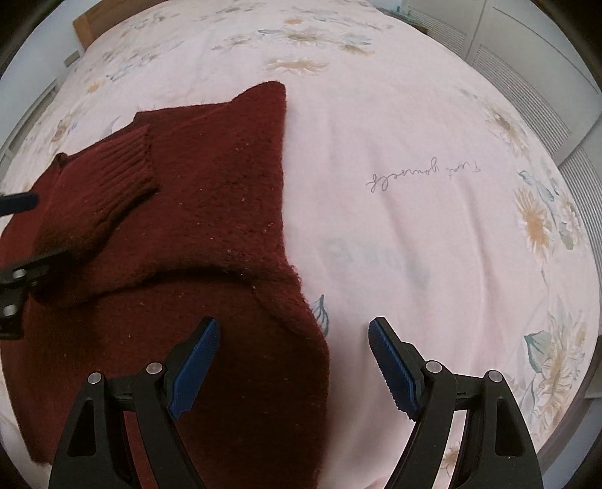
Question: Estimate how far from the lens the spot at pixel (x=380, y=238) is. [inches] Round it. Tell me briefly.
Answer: 6 inches or so.

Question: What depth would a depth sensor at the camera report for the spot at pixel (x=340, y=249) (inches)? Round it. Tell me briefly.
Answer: 6 inches.

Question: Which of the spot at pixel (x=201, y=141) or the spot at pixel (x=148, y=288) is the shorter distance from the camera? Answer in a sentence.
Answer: That's the spot at pixel (x=148, y=288).

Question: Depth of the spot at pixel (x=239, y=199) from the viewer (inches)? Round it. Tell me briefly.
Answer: Depth: 5 inches.

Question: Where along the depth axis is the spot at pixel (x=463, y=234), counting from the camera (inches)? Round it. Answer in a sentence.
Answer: It's 6 inches away.

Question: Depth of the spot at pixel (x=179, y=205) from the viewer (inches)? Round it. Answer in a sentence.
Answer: It's roughly 6 inches from the lens.

